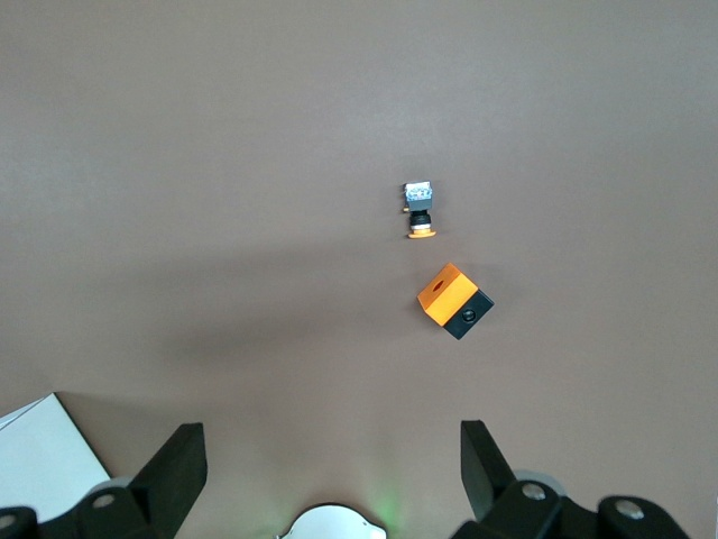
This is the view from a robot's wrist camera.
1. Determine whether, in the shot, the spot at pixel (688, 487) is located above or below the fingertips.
below
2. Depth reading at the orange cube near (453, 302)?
22.6 inches
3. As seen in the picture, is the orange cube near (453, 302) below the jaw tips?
no
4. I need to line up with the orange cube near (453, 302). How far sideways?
right 5.4 inches
